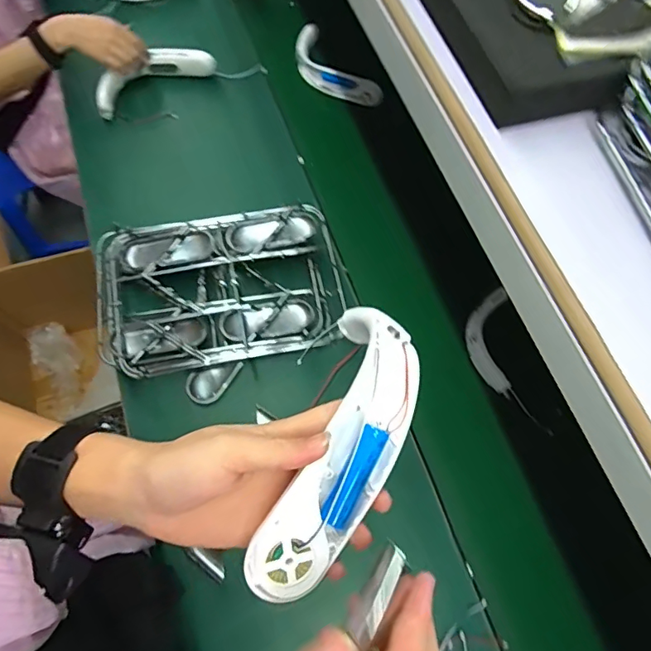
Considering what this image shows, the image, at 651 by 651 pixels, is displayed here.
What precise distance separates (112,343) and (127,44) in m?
0.552

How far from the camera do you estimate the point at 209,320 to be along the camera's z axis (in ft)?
2.440

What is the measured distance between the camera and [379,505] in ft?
1.007

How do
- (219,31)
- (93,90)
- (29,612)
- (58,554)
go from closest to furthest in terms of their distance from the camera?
(29,612) < (58,554) < (93,90) < (219,31)

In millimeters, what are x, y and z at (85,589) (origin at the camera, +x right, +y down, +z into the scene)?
(-176, 194, 353)

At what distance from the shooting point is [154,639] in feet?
1.349

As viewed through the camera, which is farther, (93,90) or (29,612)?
(93,90)

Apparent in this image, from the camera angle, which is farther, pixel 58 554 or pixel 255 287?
pixel 255 287

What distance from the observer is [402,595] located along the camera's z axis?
9.79 inches

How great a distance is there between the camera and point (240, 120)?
1042 millimetres

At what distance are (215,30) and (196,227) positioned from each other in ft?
2.105

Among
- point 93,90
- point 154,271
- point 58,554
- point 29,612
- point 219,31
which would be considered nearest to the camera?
point 29,612

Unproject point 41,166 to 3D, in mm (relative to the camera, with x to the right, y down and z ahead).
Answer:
(-661, -371, 1119)

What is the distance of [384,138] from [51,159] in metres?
0.760

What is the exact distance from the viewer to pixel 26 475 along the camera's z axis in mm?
294

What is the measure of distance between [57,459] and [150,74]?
0.897 meters

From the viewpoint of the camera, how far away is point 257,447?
0.911 ft

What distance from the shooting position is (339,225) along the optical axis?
1197mm

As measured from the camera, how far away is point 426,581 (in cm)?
25.6

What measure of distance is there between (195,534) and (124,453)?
69 mm

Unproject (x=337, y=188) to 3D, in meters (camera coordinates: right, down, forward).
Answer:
(0.029, -0.332, 1.165)

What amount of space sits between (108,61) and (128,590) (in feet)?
2.864

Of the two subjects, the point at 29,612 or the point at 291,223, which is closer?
the point at 29,612
